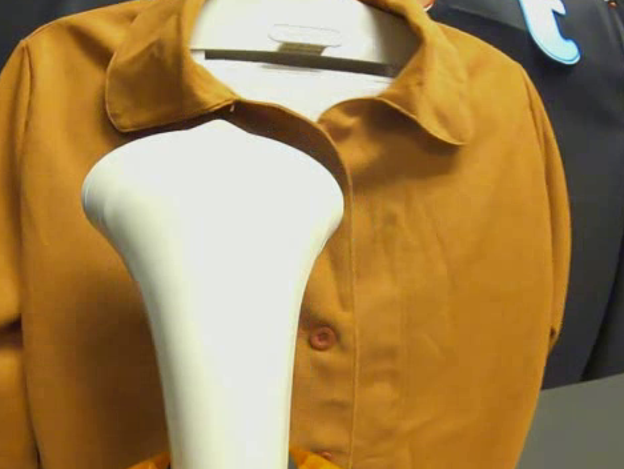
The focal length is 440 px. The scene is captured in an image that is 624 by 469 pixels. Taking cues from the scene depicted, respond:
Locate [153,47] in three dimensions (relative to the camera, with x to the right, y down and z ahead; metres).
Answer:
(-0.079, -0.116, 0.201)

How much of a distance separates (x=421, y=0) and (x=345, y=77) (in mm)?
626

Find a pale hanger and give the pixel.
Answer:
(292,16)

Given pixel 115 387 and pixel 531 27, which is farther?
pixel 531 27

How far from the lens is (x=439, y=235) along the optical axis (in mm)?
262

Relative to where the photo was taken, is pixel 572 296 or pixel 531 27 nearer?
pixel 531 27

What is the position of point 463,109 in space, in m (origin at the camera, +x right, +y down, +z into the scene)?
(0.101, -0.093, 0.263)

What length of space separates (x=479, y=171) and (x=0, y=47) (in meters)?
0.702

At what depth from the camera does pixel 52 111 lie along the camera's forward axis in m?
0.209

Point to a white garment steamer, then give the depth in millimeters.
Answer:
(218,303), 112 millimeters

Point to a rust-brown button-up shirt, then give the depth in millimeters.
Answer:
[438, 303], 259 millimeters

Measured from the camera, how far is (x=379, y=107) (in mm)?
245

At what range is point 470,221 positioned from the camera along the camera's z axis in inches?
10.55

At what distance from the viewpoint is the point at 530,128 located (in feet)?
0.961

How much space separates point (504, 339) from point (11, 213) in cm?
32.3

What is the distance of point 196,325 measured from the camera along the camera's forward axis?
0.110 meters

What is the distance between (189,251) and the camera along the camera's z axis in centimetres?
11.4

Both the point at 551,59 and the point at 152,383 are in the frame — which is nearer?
the point at 152,383

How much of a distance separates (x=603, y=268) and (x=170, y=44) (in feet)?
3.392

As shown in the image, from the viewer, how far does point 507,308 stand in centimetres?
27.0
